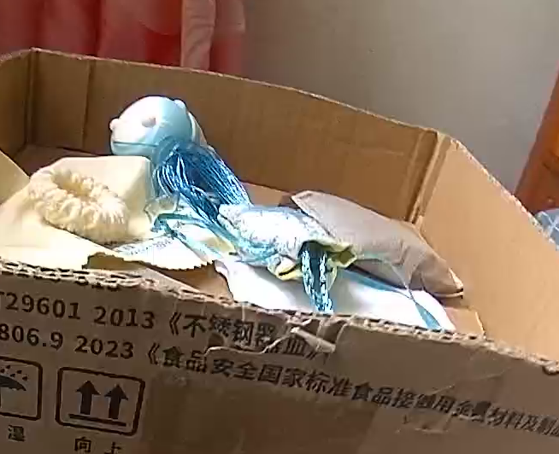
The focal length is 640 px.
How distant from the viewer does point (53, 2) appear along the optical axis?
2.314ft

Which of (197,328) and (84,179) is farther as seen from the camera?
(84,179)

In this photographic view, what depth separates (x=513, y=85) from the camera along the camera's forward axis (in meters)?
1.203

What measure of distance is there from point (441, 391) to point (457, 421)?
0.012 metres

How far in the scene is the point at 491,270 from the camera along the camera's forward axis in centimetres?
29.5

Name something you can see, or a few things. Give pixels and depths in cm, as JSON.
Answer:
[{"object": "cardboard box", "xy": [204, 424], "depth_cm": 14.7}, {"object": "cream scrunchie", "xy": [76, 202], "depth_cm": 23.7}, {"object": "grey pouch", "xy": [375, 236], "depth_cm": 27.5}]

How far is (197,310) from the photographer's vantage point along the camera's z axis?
0.133m

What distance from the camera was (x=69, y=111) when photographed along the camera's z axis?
349 millimetres

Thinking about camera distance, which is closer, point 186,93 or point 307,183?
point 186,93

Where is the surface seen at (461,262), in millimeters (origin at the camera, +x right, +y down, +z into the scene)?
(97, 14, 329)

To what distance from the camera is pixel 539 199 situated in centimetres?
112.0

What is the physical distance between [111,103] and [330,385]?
25.5cm

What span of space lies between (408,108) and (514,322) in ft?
3.300

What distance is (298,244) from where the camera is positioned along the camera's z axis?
0.230 m

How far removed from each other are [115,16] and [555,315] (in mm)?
643

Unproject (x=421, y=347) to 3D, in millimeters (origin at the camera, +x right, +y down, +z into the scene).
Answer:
(33, 26, 141)

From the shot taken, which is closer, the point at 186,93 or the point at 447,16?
the point at 186,93

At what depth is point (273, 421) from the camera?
0.485 ft
